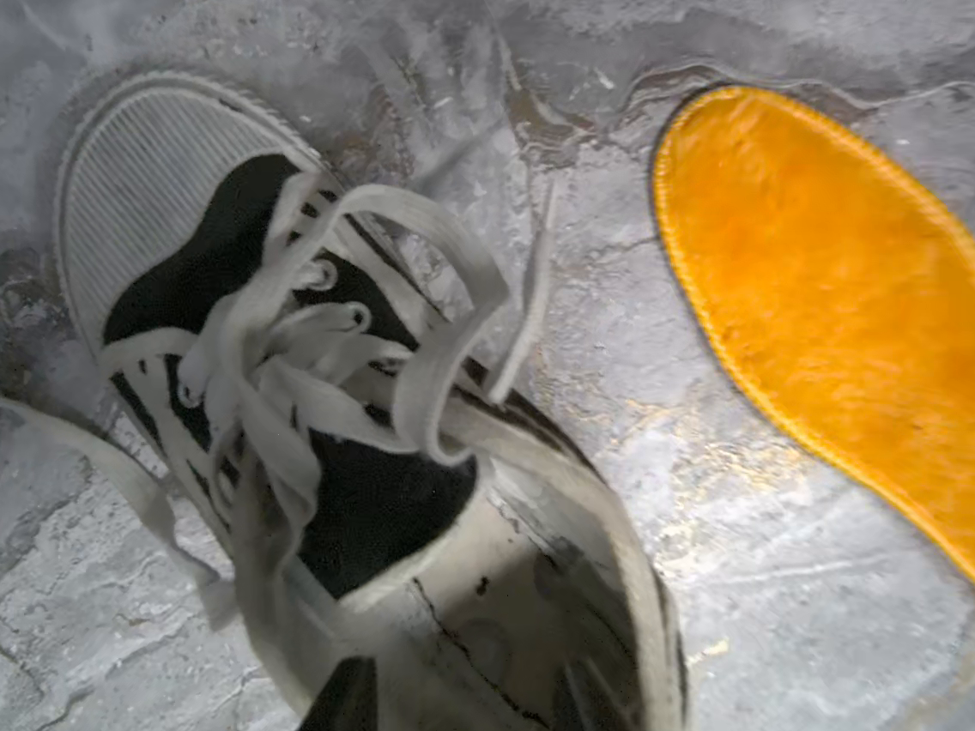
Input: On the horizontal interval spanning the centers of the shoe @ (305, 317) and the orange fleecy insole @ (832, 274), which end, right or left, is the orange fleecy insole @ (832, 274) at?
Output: right
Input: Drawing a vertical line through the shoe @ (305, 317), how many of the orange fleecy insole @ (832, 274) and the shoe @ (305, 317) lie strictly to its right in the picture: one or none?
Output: one
